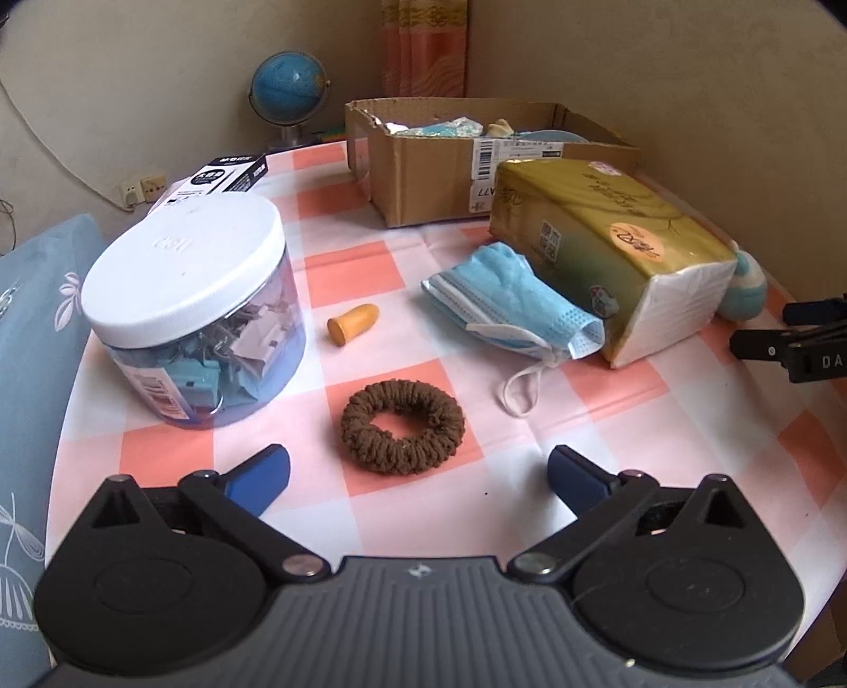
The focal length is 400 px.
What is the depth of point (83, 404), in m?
0.16
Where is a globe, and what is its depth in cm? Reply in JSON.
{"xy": [288, 87], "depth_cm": 77.0}
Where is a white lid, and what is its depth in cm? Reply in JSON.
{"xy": [195, 311], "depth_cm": 11.9}
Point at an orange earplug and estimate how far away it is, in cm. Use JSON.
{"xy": [352, 323], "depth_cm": 18.9}
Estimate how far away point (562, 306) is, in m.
0.16
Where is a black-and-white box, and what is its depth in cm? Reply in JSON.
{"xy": [227, 175], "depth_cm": 31.0}
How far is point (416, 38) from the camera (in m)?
0.62
